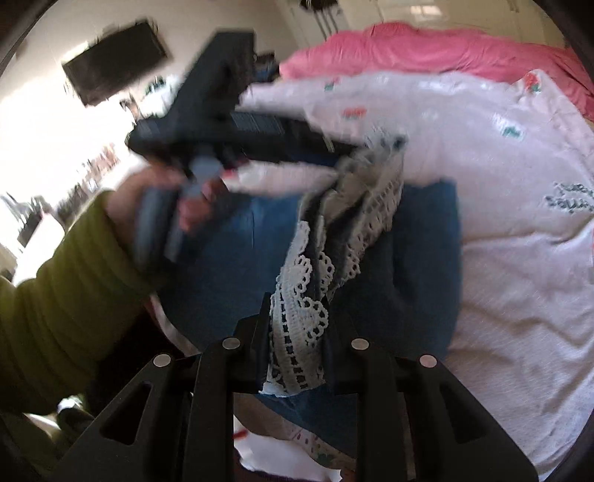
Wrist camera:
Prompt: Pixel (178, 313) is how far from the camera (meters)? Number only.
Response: 0.207

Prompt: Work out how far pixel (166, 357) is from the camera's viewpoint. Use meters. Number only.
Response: 0.066

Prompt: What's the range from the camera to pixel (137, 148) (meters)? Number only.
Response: 0.120

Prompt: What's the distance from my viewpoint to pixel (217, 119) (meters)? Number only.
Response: 0.116

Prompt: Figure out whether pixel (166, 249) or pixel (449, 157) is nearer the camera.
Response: pixel (166, 249)

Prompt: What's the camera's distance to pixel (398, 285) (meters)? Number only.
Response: 0.148

